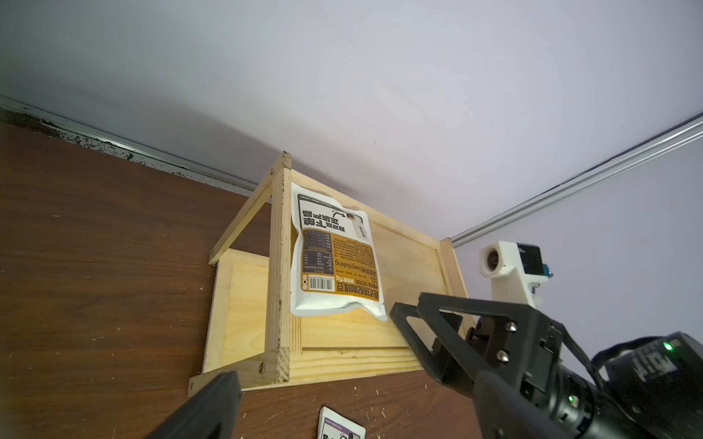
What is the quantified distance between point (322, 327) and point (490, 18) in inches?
14.73

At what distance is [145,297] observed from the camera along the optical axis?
0.303m

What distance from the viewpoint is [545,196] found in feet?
2.187

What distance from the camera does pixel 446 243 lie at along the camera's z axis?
40.4cm

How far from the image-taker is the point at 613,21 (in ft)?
1.037

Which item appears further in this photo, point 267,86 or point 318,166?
point 318,166

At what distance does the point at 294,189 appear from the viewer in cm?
22.8

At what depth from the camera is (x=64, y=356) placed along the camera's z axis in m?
0.245

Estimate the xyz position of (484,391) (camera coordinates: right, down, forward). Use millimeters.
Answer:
(46, 50, 84)

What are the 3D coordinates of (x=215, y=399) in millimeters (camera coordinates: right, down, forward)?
(-42, 48, 76)

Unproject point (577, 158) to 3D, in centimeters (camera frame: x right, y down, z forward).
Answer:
(51.0, -16.1, 55.6)

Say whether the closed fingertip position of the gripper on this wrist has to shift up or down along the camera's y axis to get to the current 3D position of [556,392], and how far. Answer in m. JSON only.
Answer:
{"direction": "down", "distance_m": 0.047}

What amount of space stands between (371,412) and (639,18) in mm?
670

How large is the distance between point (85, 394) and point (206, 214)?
234 millimetres

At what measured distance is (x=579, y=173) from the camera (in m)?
0.614

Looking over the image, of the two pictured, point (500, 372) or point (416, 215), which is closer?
point (500, 372)

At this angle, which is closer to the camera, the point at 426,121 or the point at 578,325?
the point at 426,121

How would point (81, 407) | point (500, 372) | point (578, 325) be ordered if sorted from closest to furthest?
point (500, 372) → point (81, 407) → point (578, 325)

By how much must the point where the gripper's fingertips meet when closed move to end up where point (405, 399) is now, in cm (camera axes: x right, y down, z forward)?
(11.1, 27.1, 42.0)

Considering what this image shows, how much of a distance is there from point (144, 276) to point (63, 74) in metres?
0.241

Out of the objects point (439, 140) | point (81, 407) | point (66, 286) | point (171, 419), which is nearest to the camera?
point (171, 419)

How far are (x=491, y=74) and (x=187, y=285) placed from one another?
510 mm

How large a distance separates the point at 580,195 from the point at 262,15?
79.1 cm

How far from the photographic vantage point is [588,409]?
171mm

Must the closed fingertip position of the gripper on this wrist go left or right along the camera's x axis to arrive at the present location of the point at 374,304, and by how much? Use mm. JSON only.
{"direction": "right", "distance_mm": 20}

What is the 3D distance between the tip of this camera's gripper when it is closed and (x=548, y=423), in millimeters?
61

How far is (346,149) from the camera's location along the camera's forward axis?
44.0 cm
